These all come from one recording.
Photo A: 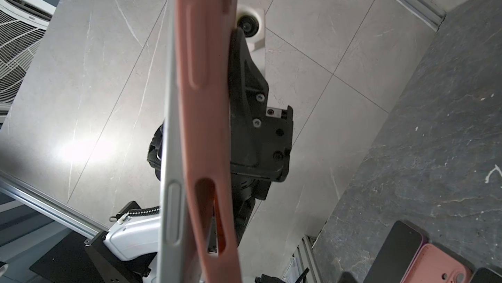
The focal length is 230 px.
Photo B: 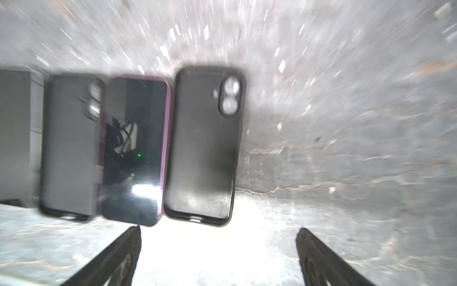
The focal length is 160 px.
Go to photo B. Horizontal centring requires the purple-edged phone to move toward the right.
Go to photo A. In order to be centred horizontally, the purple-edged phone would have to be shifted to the left.
